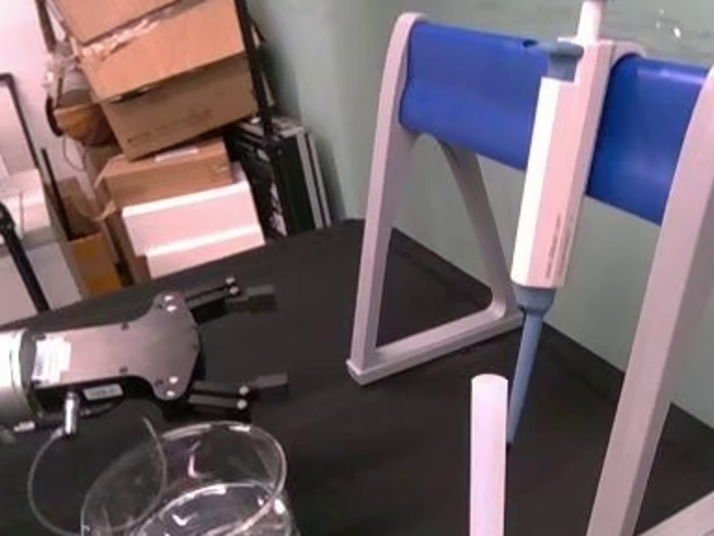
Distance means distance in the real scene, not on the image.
d(point (108,443), point (335,384)): 181 mm.
point (659,43) camera depth: 771 mm.
point (369,522) depth (from camera): 459 mm.
